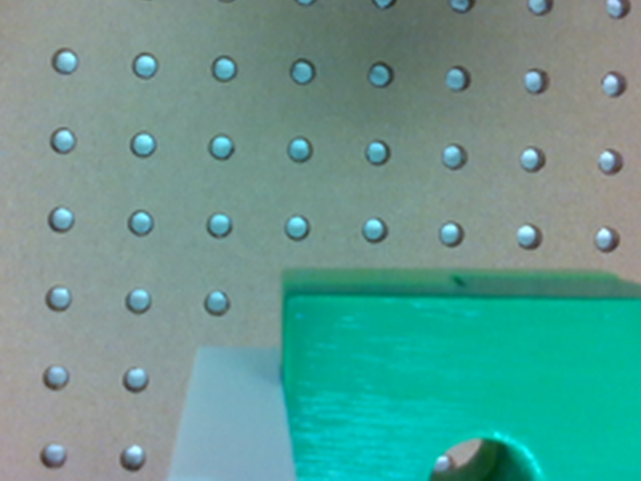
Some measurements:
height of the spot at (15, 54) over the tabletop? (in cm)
About 0.0 cm.

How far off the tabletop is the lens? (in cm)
About 26.5 cm.

